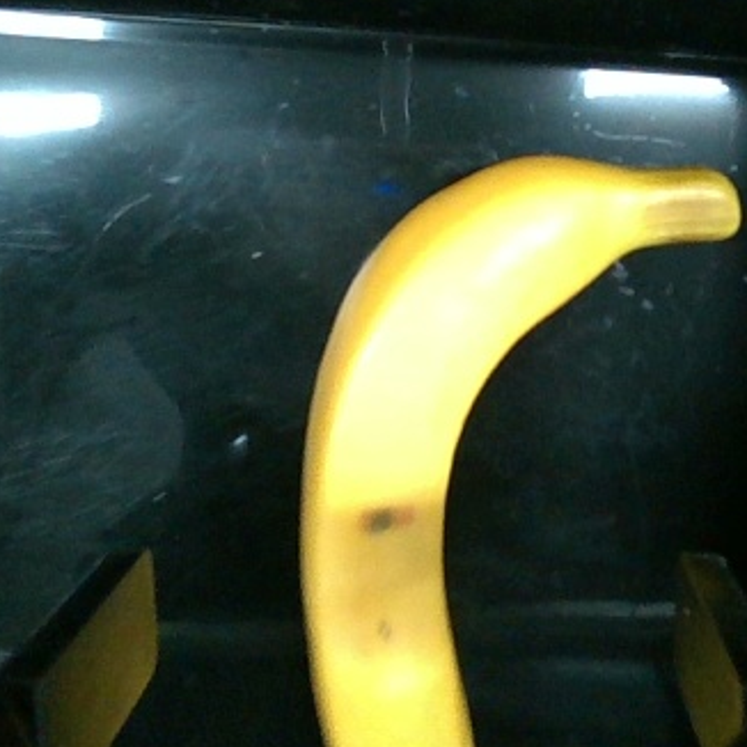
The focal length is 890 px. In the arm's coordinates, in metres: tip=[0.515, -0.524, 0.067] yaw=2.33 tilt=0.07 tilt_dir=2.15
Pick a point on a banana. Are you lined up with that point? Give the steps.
Banana: pixel (395, 466)
Spot straight below the gripper: (413, 538)
Offset right in the picture ≈ -0.003 m
Offset up in the picture ≈ 0.017 m
Picture right, in the arm's axes = (cos(yaw), sin(yaw)) = (cos(2.33), sin(2.33)) = (-0.688, 0.725)
Picture up, in the arm's axes = (-sin(yaw), cos(yaw)) = (-0.725, -0.688)
Move = offset right × picture right + offset up × picture up = -0.003 × (-0.688, 0.725) + 0.017 × (-0.725, -0.688) = (-0.010, -0.014) m
Goal = tip + move = (0.515, -0.524) + (-0.010, -0.014) = (0.505, -0.538) m
Distance to move = √((-0.010)² + (-0.014)²) = 0.017 m
Lined up (within 0.02 m)? 0.017 < 0.02, so yes
